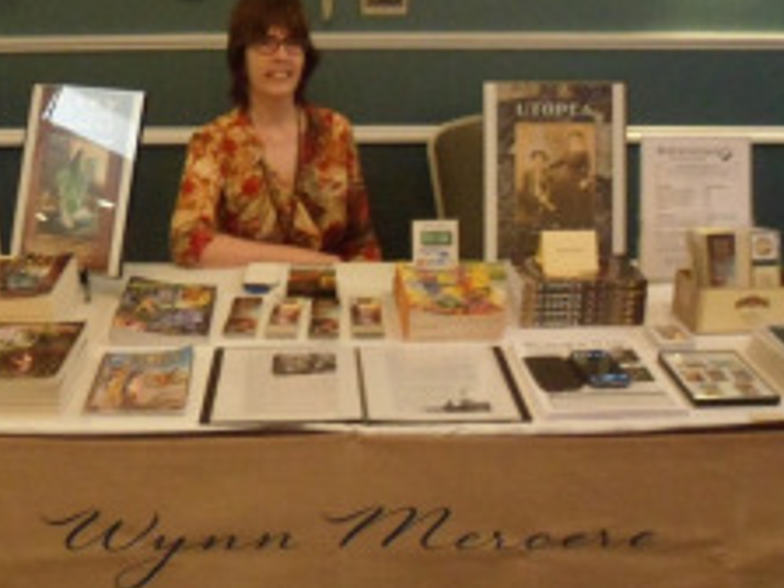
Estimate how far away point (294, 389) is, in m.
1.635
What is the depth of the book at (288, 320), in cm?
190.5
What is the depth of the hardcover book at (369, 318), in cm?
192.9
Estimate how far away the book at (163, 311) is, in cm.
195.8
